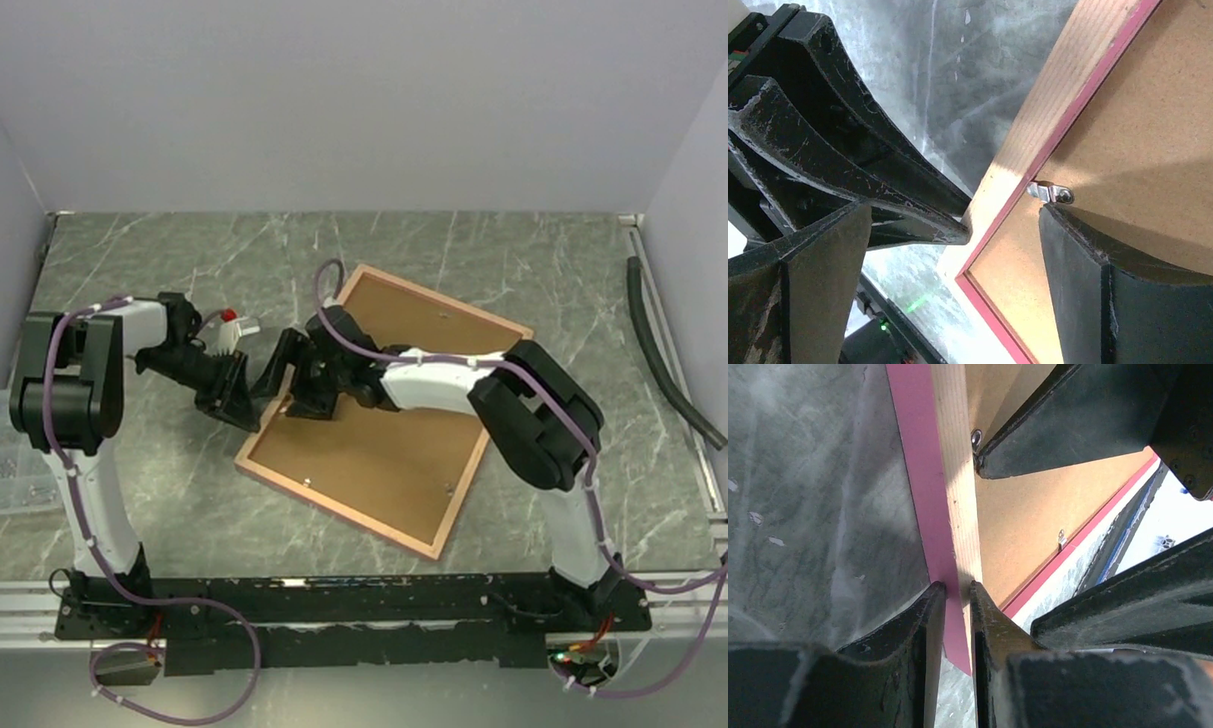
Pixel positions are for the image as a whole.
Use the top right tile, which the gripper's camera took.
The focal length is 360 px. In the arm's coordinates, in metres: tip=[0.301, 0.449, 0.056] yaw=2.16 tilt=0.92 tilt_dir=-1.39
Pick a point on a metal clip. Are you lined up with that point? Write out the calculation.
Metal clip: at (1049, 192)
Going straight down, the gripper lands at: (995, 188)
Error right in the image ≈ 0.023 m
Error up in the image ≈ 0.005 m
Image right, in the arm's axes = (cos(yaw), sin(yaw)) = (cos(2.16), sin(2.16)) = (-0.556, 0.831)
Image up, in the arm's axes = (-sin(yaw), cos(yaw)) = (-0.831, -0.556)
Move = error right · image right + error up · image up = 0.023 · (-0.556, 0.831) + 0.005 · (-0.831, -0.556) = (-0.017, 0.016) m
Goal = tip + move = (0.301, 0.449) + (-0.017, 0.016) = (0.284, 0.465) m
Distance to move = √((-0.017)² + 0.016²) = 0.023 m
Lined up (within 0.02 m)? 0.023 ≥ 0.02, so no
